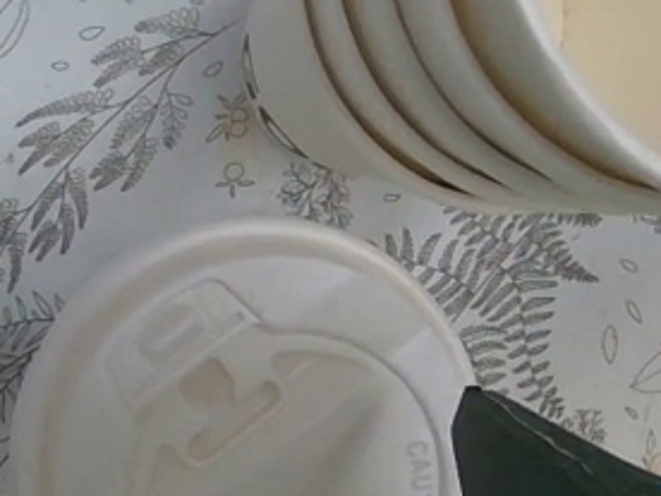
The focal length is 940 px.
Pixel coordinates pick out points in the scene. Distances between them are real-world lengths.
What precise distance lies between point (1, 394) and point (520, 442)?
18.4 centimetres

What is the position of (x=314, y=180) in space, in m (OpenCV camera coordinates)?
(-0.005, -0.020, 0.289)

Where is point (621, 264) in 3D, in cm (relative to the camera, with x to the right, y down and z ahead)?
(9.3, 0.6, 32.1)

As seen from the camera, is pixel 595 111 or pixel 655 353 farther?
pixel 655 353

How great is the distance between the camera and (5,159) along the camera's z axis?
0.262 metres

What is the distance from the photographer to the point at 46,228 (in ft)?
0.874

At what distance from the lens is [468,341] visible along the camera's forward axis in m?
0.306

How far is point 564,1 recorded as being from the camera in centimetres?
22.8

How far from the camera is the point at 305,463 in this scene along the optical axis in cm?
17.0

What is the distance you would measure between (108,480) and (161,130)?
0.463 ft

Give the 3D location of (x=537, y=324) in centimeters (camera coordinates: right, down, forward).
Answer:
(6.5, 2.5, 31.3)

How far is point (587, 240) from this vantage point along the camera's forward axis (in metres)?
0.317

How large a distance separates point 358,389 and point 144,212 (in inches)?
4.92

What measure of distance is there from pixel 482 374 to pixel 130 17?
15.5 centimetres

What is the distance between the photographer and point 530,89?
0.119m

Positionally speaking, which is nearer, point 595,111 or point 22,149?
point 595,111

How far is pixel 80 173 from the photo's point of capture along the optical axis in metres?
0.269

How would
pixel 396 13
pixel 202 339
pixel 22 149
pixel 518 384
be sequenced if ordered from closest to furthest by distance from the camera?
pixel 396 13, pixel 202 339, pixel 22 149, pixel 518 384

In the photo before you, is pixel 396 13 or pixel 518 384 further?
pixel 518 384

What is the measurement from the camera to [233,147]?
282mm

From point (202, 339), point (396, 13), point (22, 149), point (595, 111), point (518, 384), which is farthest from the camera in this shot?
point (518, 384)

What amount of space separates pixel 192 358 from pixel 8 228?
0.127m
